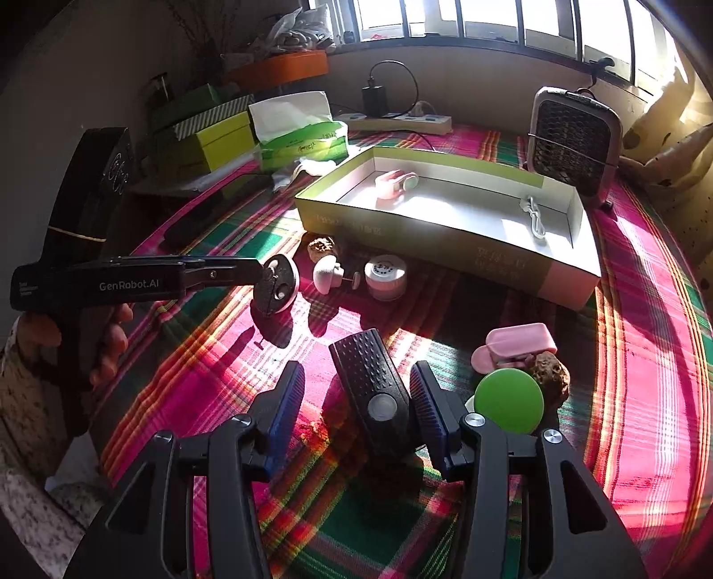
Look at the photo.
What is the depth value of the open green-rimmed box seen at (455,263)?
approximately 0.182 m

is the spot at (555,234) more distant from the lens than the green disc seen at (507,401)
Write 1 for yes and 0 for no.
1

dist the white round cap seen at (386,278) to the pink case seen at (516,343)?
approximately 0.087 m

the depth at the pink case seen at (516,343)?
approximately 0.119 m

Depth order question: does the black ribbed torch seen at (372,387) come after the spot at (461,131) going away from the camera? Write 1 for yes and 0 for no.
0

Pick the farther one: the brown nut seen at (320,246) or the white round cap seen at (386,278).
the brown nut

Work out which of the spot at (476,370) and the power strip seen at (401,120) is closer to the camera.
the spot at (476,370)

